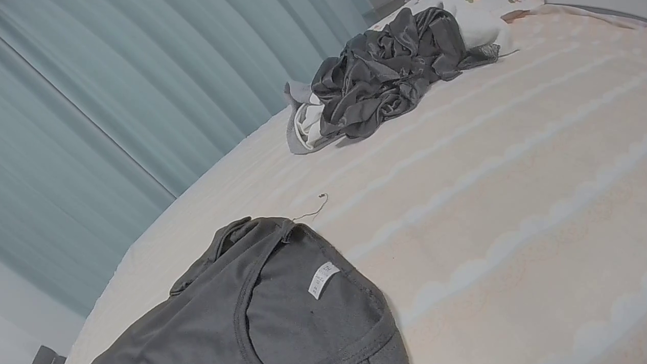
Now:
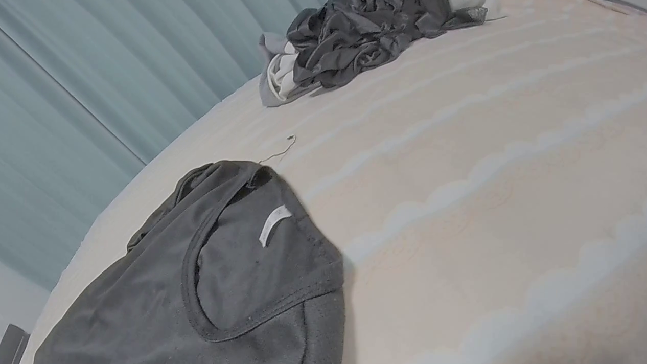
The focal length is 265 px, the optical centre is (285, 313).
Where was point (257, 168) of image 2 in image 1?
[292, 226]
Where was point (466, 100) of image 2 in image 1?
[486, 165]
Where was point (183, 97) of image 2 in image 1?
[209, 133]
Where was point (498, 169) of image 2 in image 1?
[513, 248]
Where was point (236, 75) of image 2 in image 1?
[259, 111]
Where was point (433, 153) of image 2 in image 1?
[456, 228]
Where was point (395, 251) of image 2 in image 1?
[422, 329]
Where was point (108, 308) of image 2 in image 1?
[155, 352]
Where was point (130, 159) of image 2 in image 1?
[160, 192]
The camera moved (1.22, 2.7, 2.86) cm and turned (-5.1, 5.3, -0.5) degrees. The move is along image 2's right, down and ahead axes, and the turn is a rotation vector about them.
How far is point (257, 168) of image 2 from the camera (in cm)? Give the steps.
Same point in image 1: (292, 226)
Lens distortion: too large to triangulate
Estimated depth: about 22.0 cm
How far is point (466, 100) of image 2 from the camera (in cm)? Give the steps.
Same point in image 1: (486, 165)
Lens distortion: too large to triangulate
Estimated depth: about 14.4 cm
